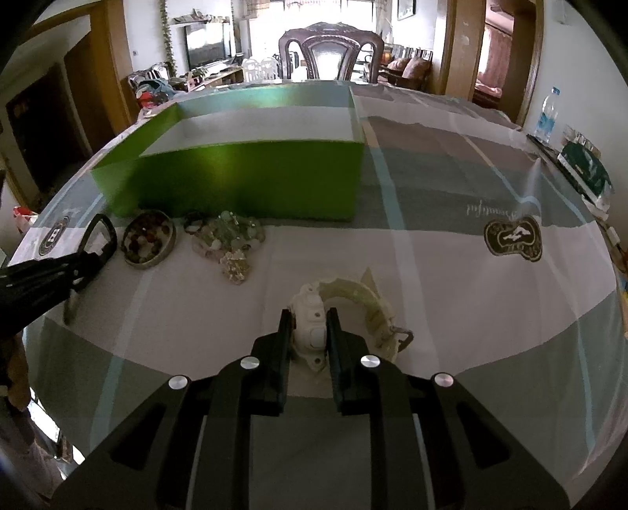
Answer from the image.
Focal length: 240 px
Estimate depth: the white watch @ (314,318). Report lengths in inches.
Approx. 4.1 inches
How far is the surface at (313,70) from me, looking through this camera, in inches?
Approx. 32.4 inches
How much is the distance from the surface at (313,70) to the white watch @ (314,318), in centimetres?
Approx. 109.5 centimetres
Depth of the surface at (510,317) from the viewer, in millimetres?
Approx. 139 millimetres
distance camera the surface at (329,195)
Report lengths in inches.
Approx. 7.2 inches
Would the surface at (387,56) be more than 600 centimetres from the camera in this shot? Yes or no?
No
